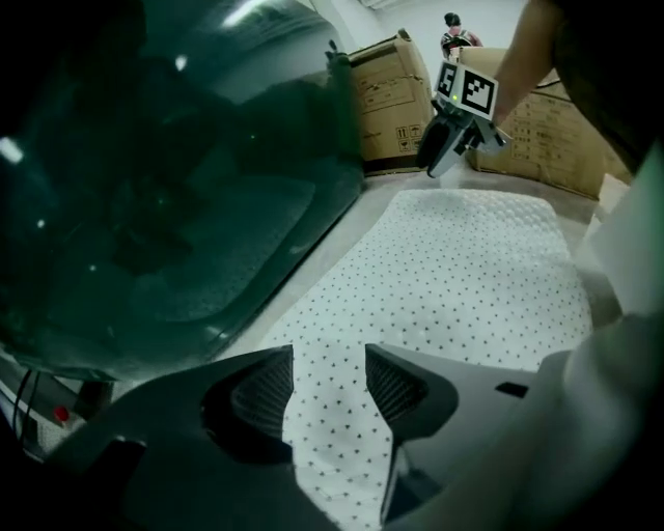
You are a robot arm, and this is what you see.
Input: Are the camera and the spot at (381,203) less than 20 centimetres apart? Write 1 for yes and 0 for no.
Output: 0
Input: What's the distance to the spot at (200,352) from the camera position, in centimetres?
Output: 18.6 centimetres.
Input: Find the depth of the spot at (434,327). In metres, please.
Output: 0.164 metres.
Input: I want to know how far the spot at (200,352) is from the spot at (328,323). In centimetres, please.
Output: 21.0 centimetres.
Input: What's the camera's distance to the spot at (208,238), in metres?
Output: 0.163 metres.
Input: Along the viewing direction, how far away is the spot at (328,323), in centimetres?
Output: 21.7 centimetres.
